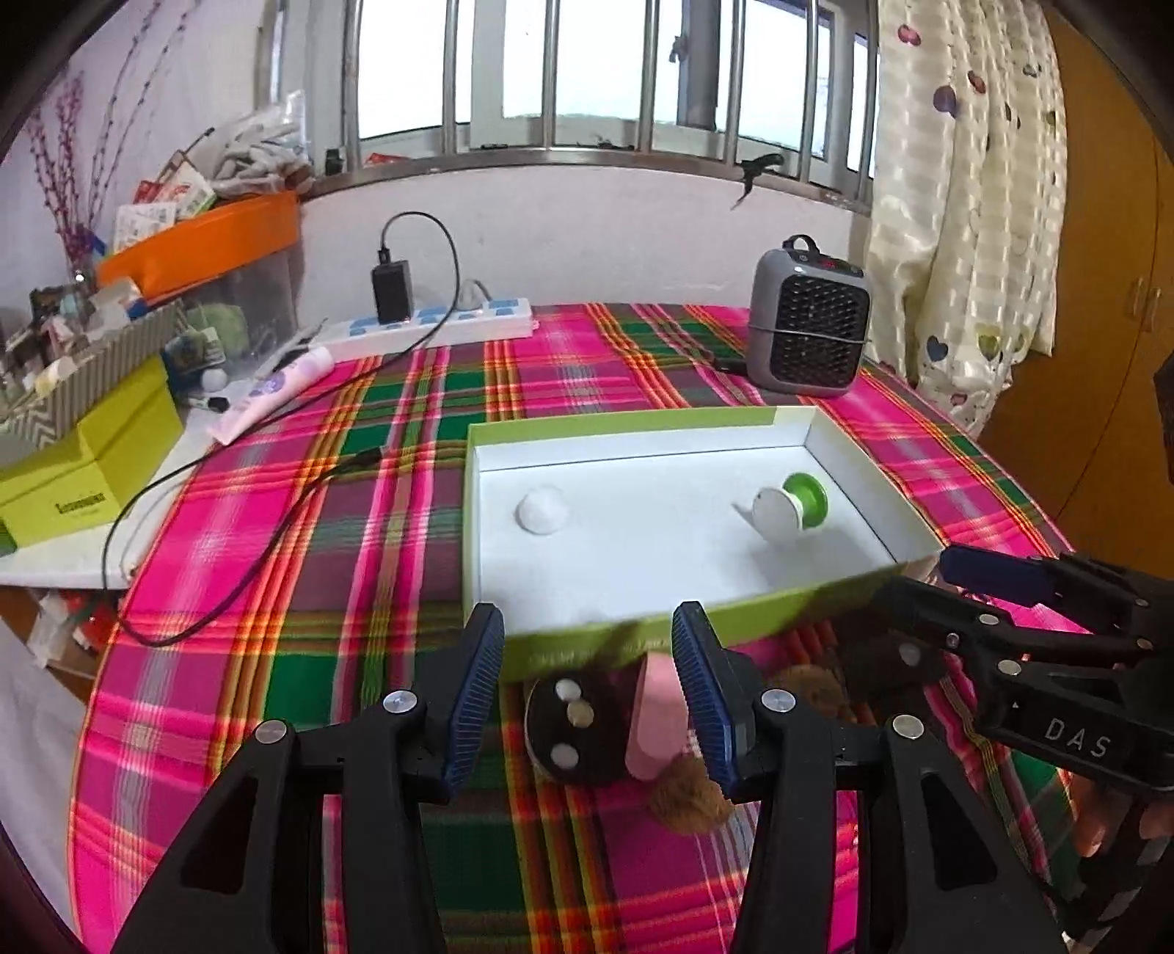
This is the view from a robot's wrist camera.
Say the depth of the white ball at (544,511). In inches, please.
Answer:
8.8
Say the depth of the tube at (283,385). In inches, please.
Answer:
13.4
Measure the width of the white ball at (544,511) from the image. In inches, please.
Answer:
1.1
